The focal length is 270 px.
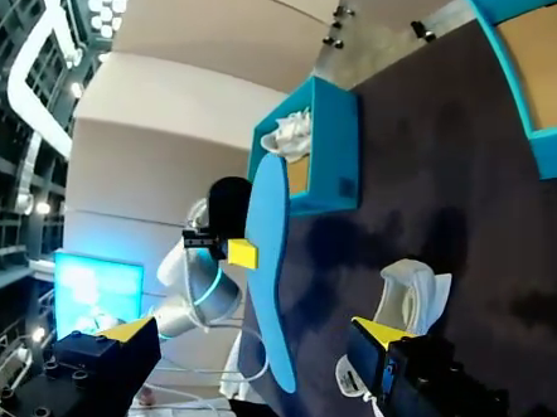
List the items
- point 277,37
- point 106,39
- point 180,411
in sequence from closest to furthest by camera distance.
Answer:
point 180,411
point 277,37
point 106,39

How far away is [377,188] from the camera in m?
0.543

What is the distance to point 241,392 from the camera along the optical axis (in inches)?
76.21

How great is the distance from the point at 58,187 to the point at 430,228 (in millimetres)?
7629

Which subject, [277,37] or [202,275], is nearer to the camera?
[202,275]

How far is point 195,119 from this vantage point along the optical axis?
5.709 feet

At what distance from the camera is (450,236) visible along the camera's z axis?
14.66 inches

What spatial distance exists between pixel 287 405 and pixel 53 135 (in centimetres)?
669.2

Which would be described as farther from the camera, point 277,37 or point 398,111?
point 277,37

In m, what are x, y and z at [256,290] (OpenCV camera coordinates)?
(-0.022, 0.086, 0.268)

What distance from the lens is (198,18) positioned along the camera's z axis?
1679mm

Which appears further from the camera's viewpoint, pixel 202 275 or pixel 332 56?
pixel 332 56

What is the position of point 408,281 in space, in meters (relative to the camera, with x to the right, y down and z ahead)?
(0.185, 0.098, 0.331)

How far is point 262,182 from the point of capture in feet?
0.874

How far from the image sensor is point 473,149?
0.348 meters

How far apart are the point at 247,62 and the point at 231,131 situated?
0.757 meters

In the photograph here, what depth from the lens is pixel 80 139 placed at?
139.1 cm

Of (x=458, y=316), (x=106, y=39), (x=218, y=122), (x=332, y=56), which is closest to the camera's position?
(x=458, y=316)

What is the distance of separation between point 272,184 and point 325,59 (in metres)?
2.514

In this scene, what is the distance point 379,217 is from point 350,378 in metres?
0.326

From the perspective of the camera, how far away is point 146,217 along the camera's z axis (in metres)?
1.818

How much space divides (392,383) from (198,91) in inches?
83.90

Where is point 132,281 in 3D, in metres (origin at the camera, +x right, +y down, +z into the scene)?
(-0.958, 0.477, 1.520)
